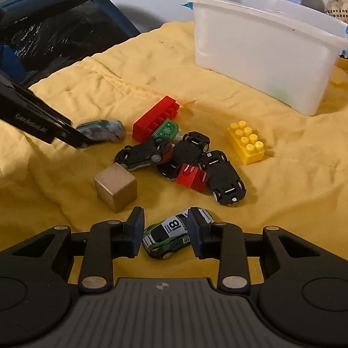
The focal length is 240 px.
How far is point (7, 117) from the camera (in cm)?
15.4
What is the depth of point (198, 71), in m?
0.381
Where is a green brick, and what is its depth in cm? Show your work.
Position in the image: (166, 130)
Opposite edges: (159, 126), (174, 141)
Span in pixels = sqrt((174 - 159)**2 + (141 - 126)**2) = 21 px
Physical span ~ 2.2 cm
Distance = focal length * physical span / span in pixels = 240 * 2.2 / 21 = 25.1 cm
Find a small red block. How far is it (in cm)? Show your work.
Position in the image: (191, 177)
Opposite edges: (179, 171), (206, 183)
Span in pixels = sqrt((206 - 179)**2 + (183 - 171)**2) = 30 px
Physical span ~ 2.7 cm
Distance = focal length * physical span / span in pixels = 240 * 2.7 / 30 = 21.6 cm
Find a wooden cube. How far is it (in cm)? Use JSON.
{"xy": [115, 186], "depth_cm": 19.6}
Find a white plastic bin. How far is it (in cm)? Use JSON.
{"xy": [262, 47], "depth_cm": 29.0}
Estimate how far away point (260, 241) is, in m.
0.086
